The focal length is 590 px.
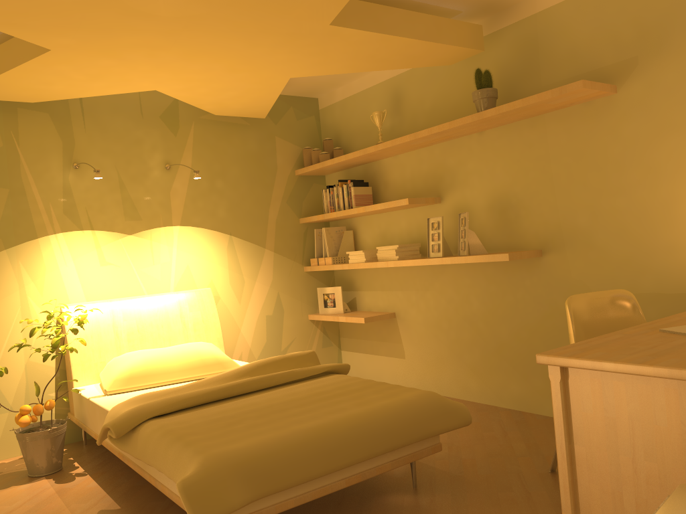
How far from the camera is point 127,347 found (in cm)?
387

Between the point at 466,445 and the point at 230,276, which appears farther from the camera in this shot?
the point at 230,276

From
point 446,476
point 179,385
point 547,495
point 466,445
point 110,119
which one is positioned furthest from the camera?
point 110,119

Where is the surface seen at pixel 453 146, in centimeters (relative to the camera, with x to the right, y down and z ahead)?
(73, -72, 389)

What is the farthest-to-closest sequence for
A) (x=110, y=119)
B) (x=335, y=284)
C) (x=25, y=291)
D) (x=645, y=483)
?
(x=335, y=284), (x=110, y=119), (x=25, y=291), (x=645, y=483)

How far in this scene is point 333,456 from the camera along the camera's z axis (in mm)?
2167

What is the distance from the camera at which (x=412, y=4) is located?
3.30 metres

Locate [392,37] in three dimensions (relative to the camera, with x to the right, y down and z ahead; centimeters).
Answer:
(26, -114, 308)

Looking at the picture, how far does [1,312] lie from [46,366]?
0.43 meters

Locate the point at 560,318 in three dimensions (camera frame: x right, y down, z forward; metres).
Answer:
(1.23, 0.35, 3.35)

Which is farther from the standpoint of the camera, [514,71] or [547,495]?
[514,71]

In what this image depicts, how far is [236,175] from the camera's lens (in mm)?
4595

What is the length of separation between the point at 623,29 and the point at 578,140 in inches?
22.4

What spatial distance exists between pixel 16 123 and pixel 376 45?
231cm

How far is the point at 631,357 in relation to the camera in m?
1.56

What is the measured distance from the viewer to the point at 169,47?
294 centimetres

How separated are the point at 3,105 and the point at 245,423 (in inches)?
106

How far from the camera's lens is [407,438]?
7.80 ft

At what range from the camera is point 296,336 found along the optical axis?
4.84 m

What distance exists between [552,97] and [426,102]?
1.24 metres

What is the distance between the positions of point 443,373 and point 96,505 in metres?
2.33

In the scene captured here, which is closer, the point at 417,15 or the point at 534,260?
the point at 417,15

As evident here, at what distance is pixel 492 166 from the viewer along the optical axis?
3.66 meters
